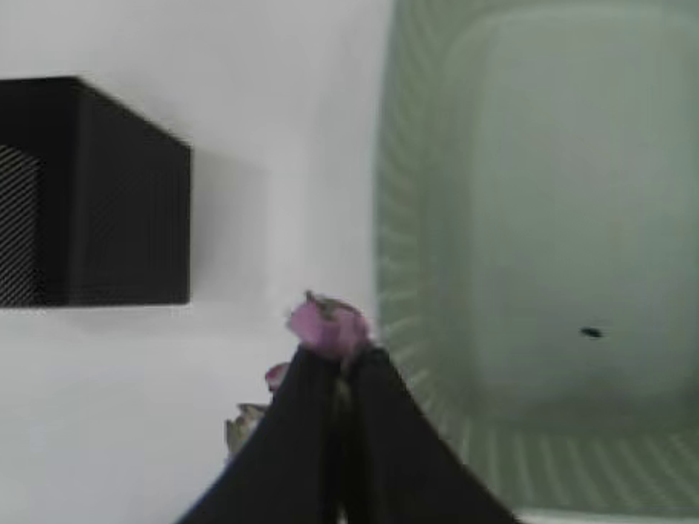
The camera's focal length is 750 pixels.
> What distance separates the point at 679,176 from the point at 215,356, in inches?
8.3 in
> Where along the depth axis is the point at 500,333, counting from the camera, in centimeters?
About 31.4 cm.
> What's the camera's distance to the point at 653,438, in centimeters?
It's about 28.5 cm away.
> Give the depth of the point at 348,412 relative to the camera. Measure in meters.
0.105 m or so.
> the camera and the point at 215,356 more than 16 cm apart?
Yes.
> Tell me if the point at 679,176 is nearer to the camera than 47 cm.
Yes.
